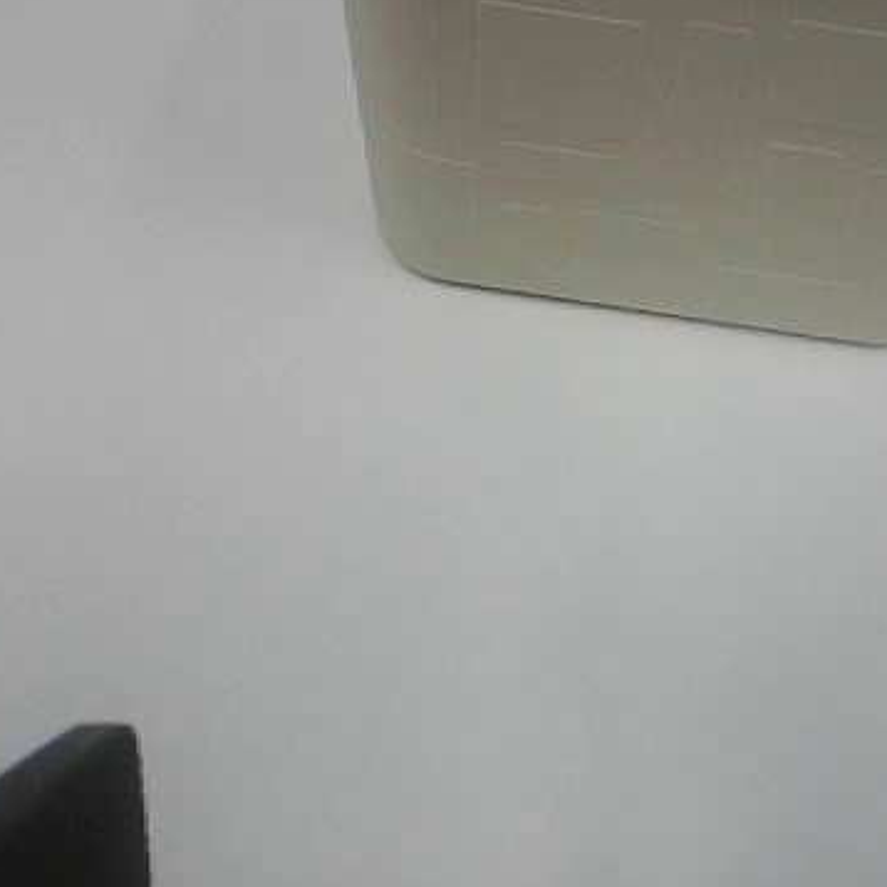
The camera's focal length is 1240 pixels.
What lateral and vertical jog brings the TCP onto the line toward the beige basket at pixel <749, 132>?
right: 6.3 cm, up: 4.0 cm
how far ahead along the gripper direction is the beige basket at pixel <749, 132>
28.4 cm
